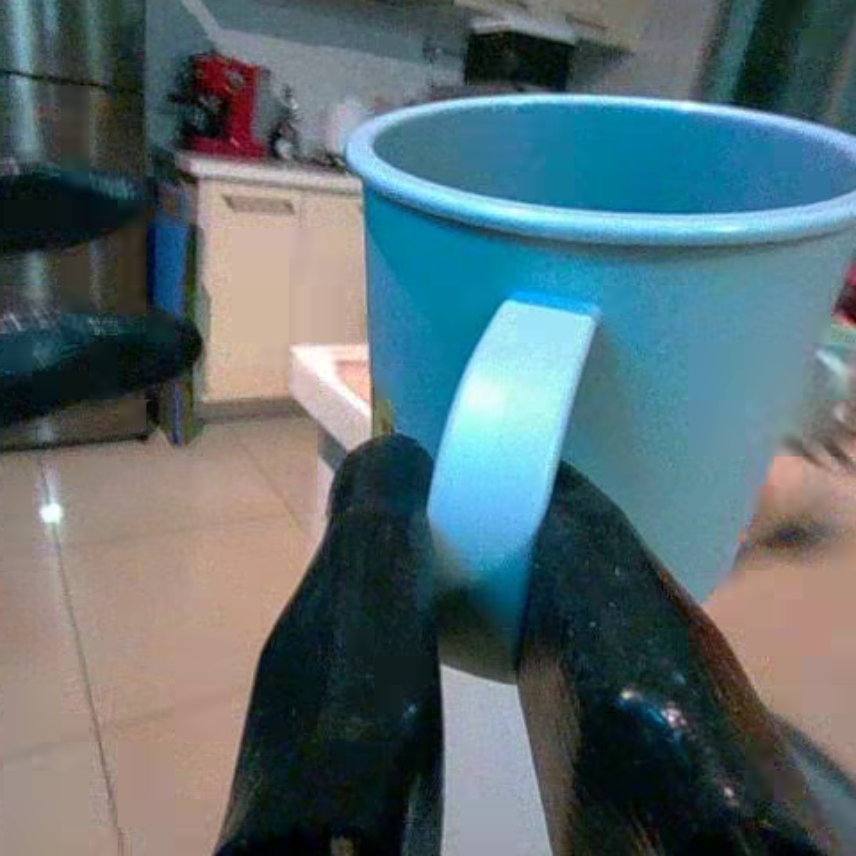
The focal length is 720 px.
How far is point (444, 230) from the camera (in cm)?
9.6
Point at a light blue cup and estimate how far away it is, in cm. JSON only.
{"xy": [685, 232], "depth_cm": 8.5}
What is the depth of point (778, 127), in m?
0.136
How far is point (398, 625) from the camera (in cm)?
6.0
